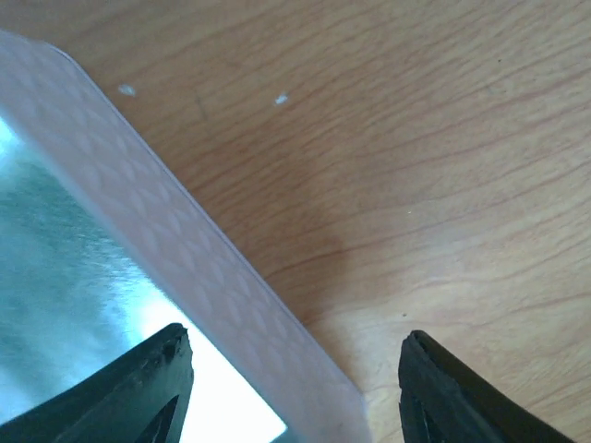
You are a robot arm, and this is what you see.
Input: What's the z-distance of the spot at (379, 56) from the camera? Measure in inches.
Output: roughly 4.2 in
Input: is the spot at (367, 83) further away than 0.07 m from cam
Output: yes
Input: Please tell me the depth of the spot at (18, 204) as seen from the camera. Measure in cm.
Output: roughly 11.4 cm
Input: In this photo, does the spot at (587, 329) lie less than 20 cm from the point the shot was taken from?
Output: yes
